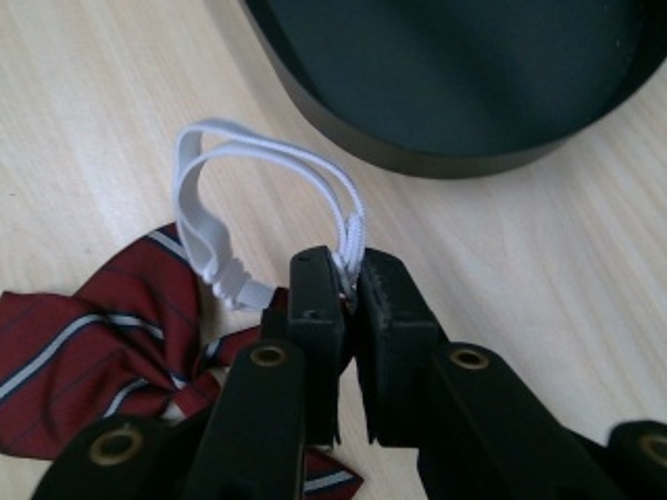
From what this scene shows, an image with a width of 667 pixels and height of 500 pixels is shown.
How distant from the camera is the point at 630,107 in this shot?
0.19 meters

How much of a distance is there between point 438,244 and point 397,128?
5.0cm

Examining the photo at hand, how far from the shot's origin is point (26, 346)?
165 mm

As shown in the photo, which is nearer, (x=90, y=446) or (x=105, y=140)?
(x=90, y=446)

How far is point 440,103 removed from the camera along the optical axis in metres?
0.18

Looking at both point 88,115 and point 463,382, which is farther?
point 88,115

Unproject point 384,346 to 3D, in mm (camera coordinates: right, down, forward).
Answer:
(8, 16, 75)

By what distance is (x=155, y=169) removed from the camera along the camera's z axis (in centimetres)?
18.4

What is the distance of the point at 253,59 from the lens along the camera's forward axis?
18.9 centimetres

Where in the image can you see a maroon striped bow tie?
(90, 363)

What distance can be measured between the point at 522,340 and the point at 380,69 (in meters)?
0.12

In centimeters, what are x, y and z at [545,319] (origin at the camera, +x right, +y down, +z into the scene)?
(8.1, 2.7, 18.1)

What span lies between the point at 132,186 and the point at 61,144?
0.123 ft

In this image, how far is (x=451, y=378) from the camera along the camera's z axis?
6.6 cm

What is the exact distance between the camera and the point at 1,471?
0.17 metres

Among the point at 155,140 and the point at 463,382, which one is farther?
the point at 155,140

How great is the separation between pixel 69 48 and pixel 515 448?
223 millimetres

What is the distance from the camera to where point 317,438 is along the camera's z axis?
7.8 centimetres
